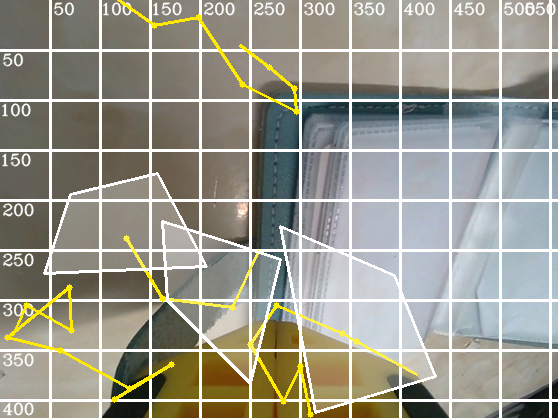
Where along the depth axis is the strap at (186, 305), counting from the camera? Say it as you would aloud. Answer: Nine centimetres.
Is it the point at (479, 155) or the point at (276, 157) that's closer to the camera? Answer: The point at (276, 157).
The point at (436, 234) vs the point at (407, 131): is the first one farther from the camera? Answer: Yes.
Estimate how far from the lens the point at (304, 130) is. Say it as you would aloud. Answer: Nine centimetres.
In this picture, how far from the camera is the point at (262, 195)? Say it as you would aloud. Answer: Nine centimetres.
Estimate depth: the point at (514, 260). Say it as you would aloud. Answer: Fourteen centimetres.
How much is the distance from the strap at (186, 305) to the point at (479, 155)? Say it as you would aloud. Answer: Ten centimetres.
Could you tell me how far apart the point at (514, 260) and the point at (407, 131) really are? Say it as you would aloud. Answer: Eight centimetres.
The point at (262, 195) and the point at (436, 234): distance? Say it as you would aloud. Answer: Six centimetres.
